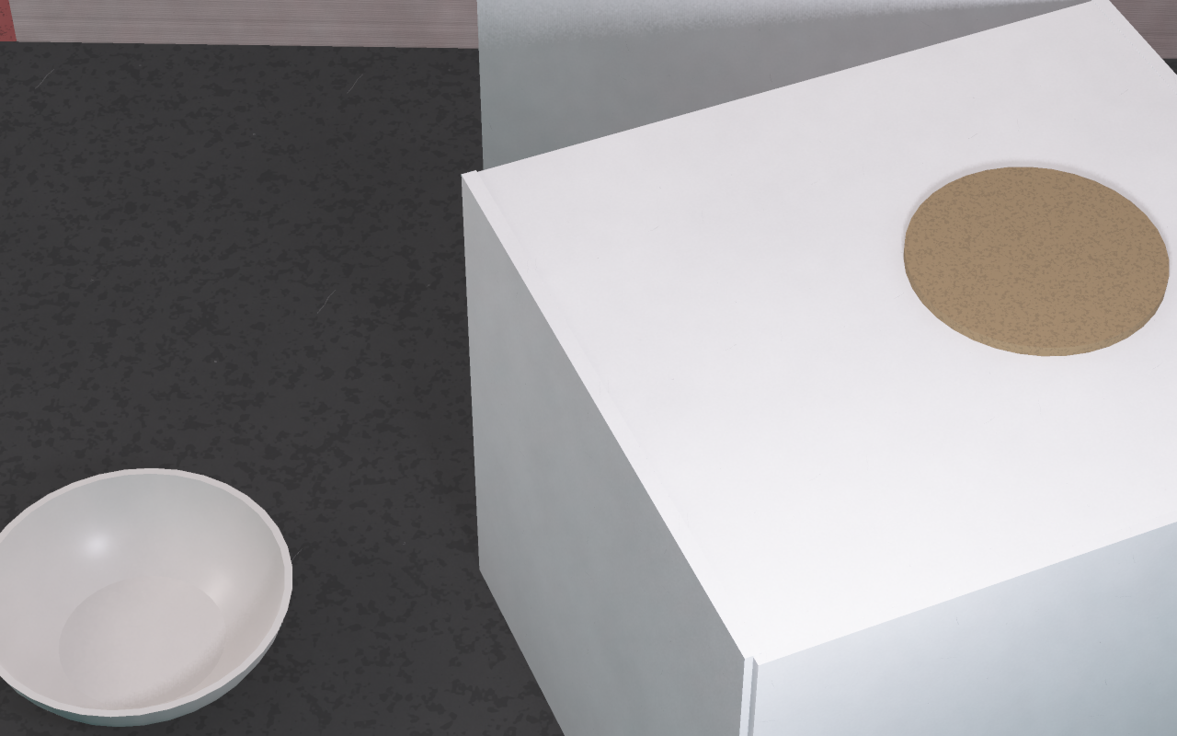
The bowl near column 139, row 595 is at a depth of 106.3 centimeters.
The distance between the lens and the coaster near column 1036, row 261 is 88.7 centimeters.
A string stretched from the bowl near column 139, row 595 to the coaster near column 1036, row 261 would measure 39.6 centimeters.
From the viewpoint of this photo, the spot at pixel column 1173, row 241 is 90.0 centimeters away.
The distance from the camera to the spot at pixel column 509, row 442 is 96.8 centimeters.
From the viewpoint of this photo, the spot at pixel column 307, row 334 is 117.2 centimeters away.
